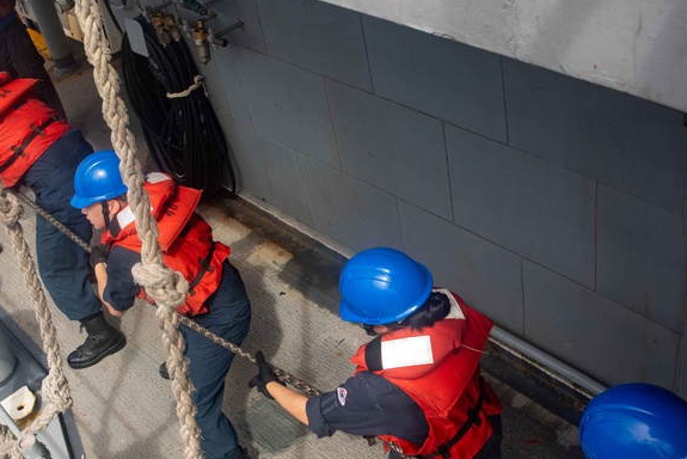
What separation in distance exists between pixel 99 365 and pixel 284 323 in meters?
1.32

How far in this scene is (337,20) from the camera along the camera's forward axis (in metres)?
4.33

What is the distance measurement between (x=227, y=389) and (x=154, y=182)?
64.5 inches

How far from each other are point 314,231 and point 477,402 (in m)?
2.91

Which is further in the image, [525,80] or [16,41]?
[16,41]

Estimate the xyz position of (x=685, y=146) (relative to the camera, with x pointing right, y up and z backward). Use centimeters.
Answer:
(127, 31, -308)

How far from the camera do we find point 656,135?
315 centimetres

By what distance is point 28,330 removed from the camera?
223 inches

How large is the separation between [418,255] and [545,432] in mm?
1330

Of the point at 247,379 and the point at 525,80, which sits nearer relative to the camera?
the point at 525,80

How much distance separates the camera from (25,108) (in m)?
5.35

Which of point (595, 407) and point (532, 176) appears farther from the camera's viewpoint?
point (532, 176)

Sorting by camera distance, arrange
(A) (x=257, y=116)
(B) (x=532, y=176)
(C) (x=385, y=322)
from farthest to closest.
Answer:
(A) (x=257, y=116) > (B) (x=532, y=176) > (C) (x=385, y=322)

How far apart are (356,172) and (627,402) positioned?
2875 millimetres

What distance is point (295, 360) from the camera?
502 cm

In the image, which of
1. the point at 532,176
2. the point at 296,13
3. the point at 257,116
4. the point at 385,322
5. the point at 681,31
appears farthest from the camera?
the point at 257,116

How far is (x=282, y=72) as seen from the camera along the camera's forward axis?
16.6 feet

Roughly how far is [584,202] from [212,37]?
280 cm

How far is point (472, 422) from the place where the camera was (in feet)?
10.5

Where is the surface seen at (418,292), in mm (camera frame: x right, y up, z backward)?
(285, -241, -3044)

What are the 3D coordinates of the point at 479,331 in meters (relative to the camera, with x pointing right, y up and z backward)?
(0.55, -0.42, -3.24)

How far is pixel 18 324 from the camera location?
5.72 metres

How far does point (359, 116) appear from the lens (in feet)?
15.3
